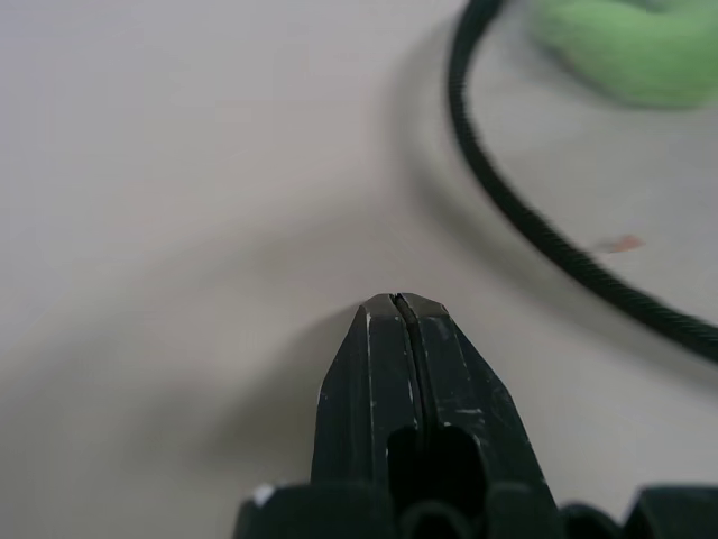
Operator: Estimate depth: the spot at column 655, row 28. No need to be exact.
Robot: 140 mm
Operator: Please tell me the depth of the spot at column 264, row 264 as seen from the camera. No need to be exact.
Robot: 118 mm
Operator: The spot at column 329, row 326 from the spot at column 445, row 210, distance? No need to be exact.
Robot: 47 mm
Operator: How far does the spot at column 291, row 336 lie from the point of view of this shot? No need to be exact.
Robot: 106 mm
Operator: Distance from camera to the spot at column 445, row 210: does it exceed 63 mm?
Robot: yep
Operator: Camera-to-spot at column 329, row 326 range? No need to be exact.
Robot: 107 mm
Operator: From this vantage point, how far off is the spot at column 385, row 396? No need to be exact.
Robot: 63 mm
